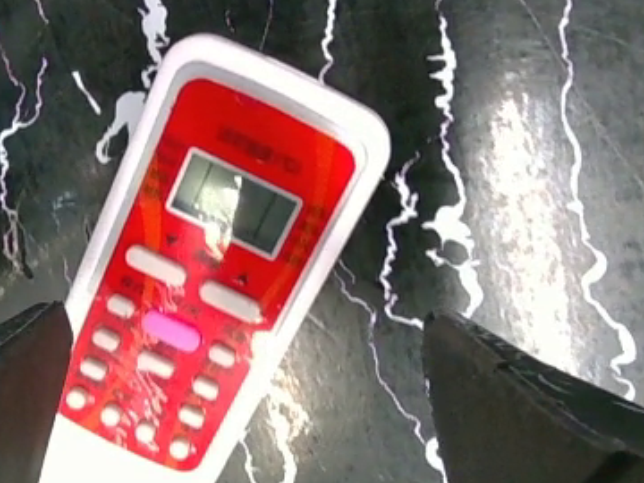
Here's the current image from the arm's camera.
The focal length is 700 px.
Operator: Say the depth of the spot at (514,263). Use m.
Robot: 0.173m
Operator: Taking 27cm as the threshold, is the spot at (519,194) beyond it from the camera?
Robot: no
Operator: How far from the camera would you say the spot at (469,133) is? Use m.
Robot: 0.163m
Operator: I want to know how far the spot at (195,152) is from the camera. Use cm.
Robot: 15.2cm
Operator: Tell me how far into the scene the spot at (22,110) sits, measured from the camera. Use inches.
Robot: 6.5in
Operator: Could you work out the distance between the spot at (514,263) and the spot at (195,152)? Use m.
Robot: 0.081m
